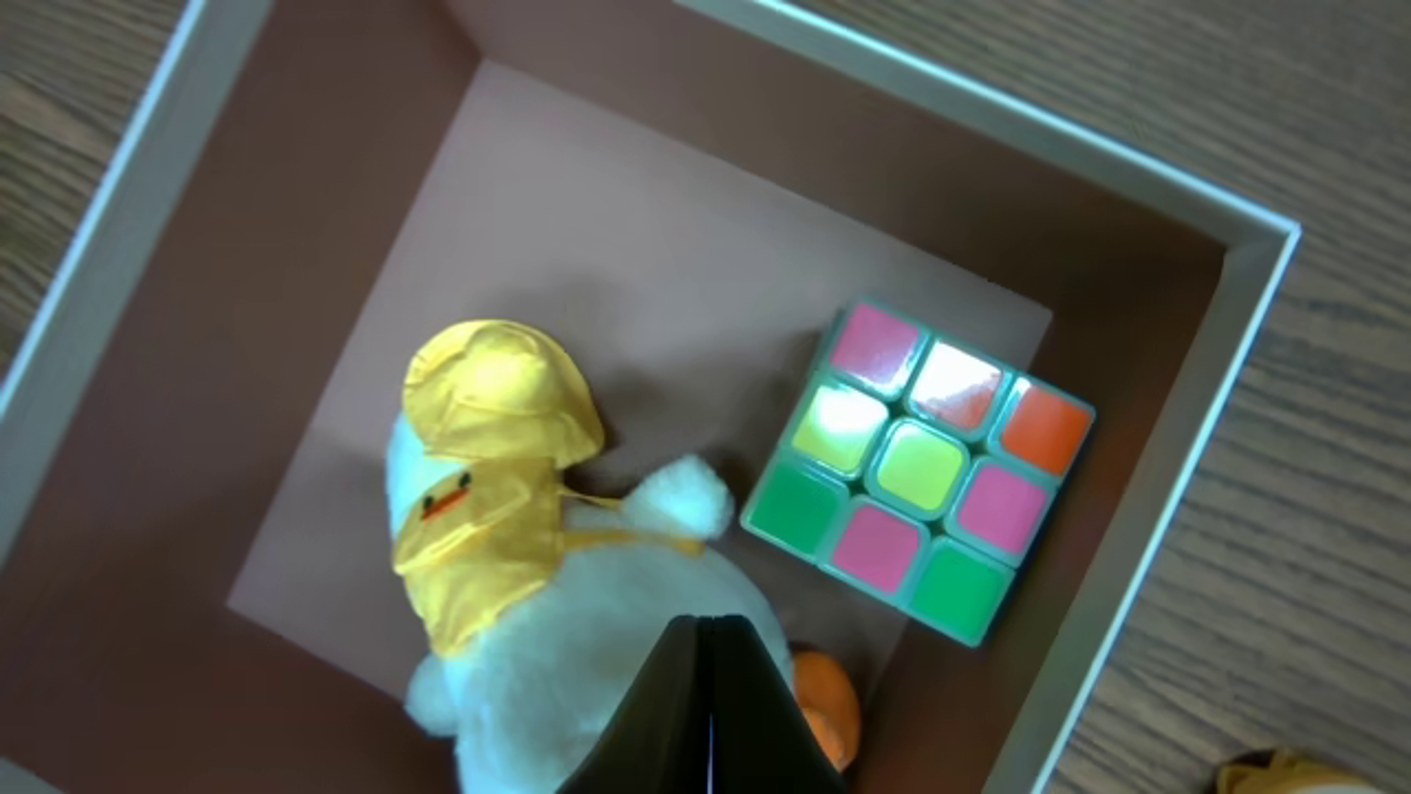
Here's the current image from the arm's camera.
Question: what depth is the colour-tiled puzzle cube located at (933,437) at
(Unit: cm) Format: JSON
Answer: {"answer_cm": 15.0}

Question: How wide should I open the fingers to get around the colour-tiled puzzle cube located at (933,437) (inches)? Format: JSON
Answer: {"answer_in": 2.2}

